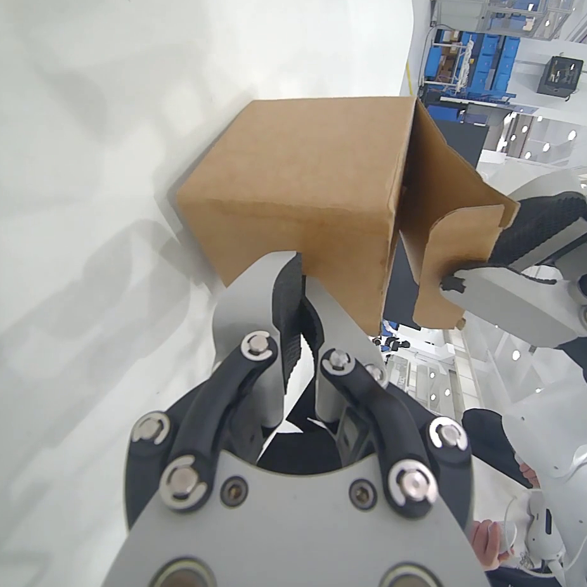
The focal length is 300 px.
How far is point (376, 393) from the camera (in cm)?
7.8
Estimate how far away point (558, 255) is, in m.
0.140
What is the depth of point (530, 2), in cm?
438.1
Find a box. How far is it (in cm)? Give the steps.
Pixel: (320, 178)
Endpoints: (208, 152), (490, 250)
Apparent size = √((490 - 208)² + (250 - 152)²) = 299 px
Physical size ≈ 11.6 cm
Distance from the camera = focal length · physical size / apparent size = 300 · 11.6 / 299 = 11.6 cm
